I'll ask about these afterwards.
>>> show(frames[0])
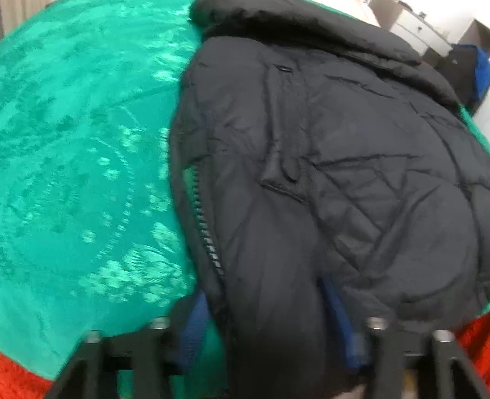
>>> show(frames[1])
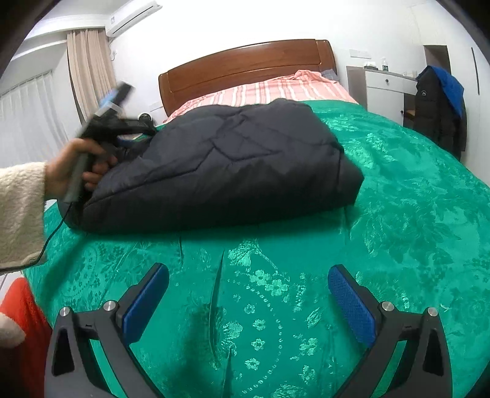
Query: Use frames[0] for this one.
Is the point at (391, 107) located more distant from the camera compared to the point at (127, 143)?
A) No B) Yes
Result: B)
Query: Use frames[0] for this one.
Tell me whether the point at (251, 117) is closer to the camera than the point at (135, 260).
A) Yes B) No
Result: B)
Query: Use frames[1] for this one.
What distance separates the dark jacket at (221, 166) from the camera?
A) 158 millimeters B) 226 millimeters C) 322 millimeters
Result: A)
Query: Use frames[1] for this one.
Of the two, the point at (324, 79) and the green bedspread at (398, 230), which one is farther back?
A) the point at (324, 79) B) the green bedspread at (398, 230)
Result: A)
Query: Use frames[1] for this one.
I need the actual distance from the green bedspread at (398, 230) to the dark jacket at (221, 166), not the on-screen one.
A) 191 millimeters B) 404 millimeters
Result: A)
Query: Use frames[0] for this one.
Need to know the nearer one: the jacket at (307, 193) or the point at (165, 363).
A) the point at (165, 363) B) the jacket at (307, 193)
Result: A)
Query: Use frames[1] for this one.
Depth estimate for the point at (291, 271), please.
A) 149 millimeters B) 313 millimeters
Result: A)
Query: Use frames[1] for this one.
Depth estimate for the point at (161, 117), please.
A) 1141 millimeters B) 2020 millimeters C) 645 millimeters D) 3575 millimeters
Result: B)
